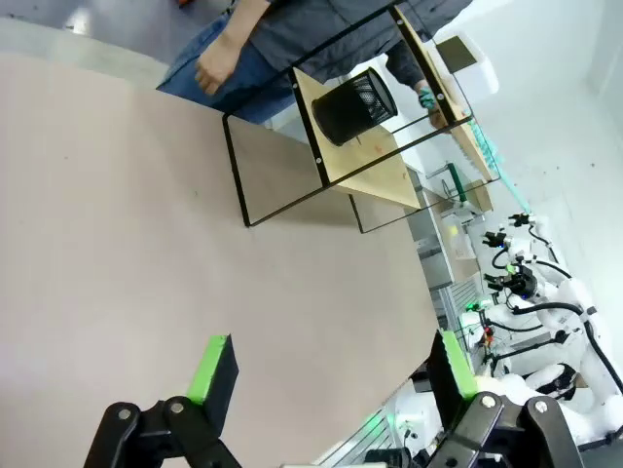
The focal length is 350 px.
From the look of it, the point at x=557, y=101 is 2981mm from the camera.
The Euclidean distance from the point at x=253, y=78 to the point at x=557, y=101 measures 3793mm.
The range from the camera to the point at x=253, y=78 is 706mm.
Of the point at x=46, y=67 and the point at x=595, y=61, nearest the camera position is the point at x=46, y=67.
The camera sees the point at x=338, y=378 at a depth of 626mm.
From where the picture was taken, the point at x=293, y=285 is about 620mm away.
The distance from the camera to the point at x=289, y=200 comes out to 704mm.
The 3D distance between the point at x=338, y=378 and the point at x=289, y=200 comes to 362mm.
